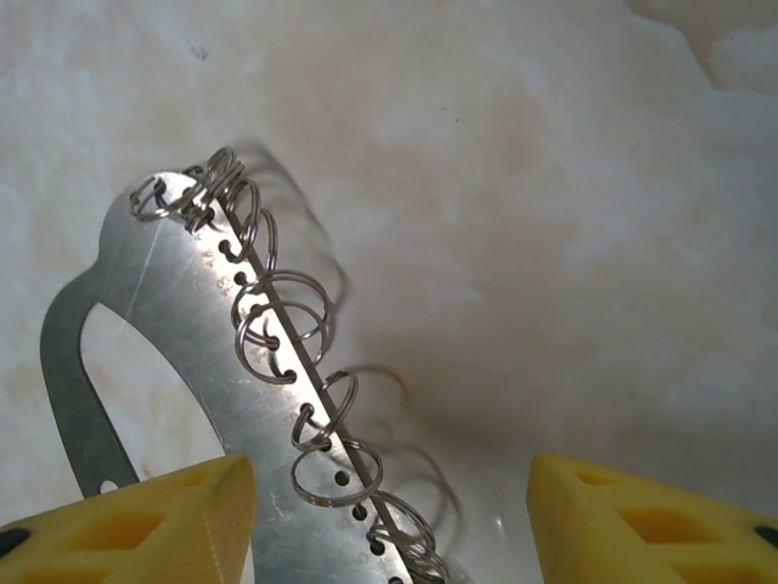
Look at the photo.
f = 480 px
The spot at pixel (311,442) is 0.00 metres above the floor.
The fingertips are 0.03 metres off the floor.
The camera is 0.12 metres above the floor.
